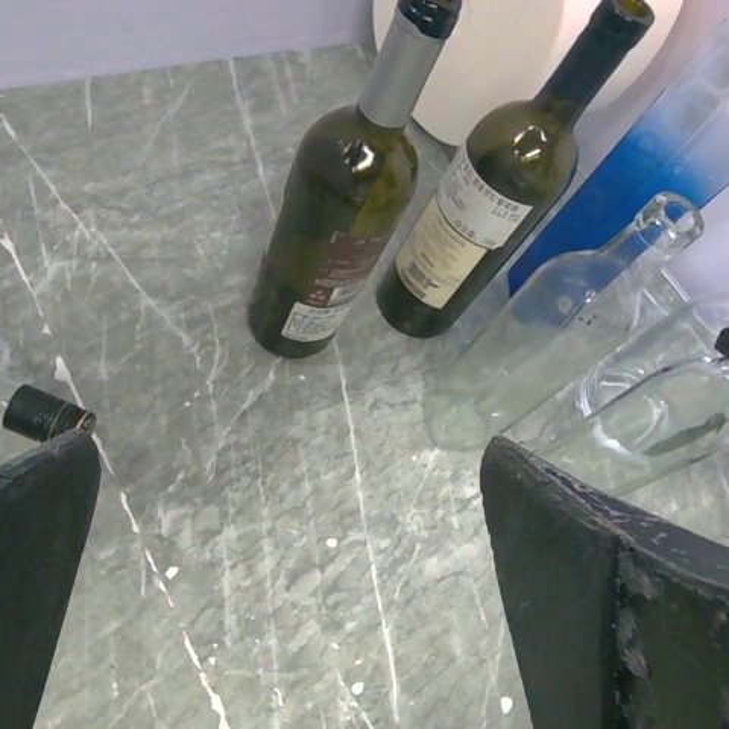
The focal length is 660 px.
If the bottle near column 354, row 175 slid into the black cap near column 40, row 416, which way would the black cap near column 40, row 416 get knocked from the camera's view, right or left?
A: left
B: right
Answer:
A
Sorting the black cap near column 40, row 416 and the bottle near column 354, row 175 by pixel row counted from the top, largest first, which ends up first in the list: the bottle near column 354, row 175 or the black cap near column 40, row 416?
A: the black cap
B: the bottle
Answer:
A
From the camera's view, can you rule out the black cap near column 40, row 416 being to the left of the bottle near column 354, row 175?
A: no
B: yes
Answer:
A
